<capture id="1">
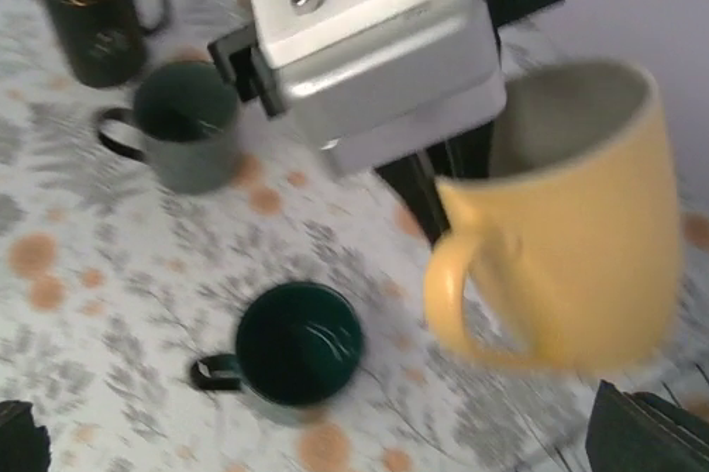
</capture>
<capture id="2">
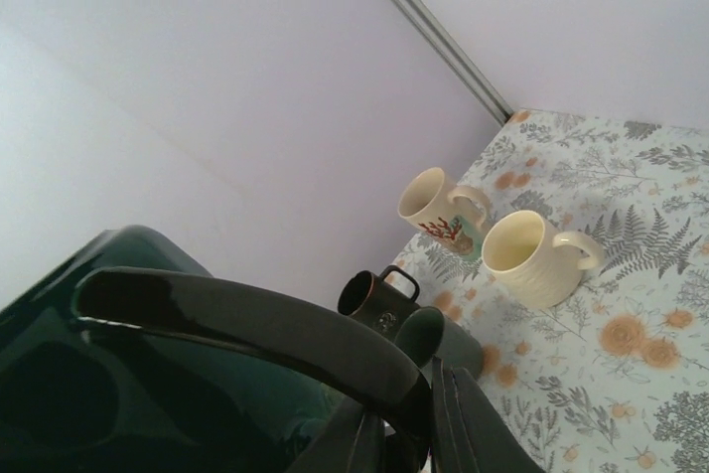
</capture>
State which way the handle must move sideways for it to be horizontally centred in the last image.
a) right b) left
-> b
